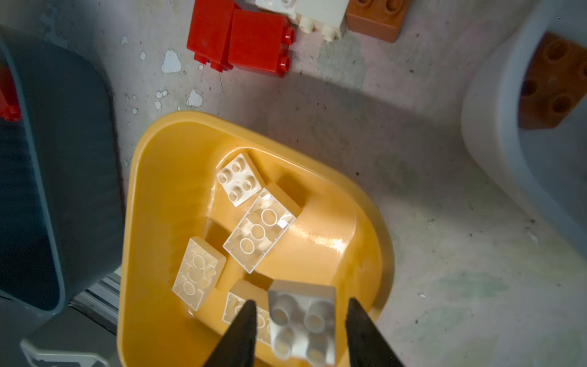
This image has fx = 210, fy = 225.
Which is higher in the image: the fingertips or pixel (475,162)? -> In the image, pixel (475,162) appears higher than the fingertips.
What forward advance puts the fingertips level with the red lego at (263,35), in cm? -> 10.7 cm ahead.
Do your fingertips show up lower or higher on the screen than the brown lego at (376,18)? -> In the camera image, the fingertips appear lower than the brown lego at (376,18).
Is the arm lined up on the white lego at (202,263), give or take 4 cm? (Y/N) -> N.
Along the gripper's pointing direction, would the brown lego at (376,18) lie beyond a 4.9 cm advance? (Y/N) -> Y.
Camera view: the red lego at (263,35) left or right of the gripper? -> I'd say left.
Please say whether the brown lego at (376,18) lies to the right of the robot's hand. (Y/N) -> Y.
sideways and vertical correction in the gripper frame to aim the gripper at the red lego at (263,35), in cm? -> The sideways and vertical offset from the gripper's axis to the red lego at (263,35) is 2.1 cm left and 11.3 cm up.
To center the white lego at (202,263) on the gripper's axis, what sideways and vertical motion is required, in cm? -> It's 8.5 cm left and 5.3 cm down in the gripper's frame.
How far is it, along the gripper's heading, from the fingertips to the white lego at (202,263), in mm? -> About 80 mm, forward only.
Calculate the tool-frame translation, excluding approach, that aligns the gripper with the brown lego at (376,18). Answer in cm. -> In the gripper's own frame, pointing the fingers straight at the brown lego at (376,18) calls for a shift of 4.6 cm right and 11.6 cm up.
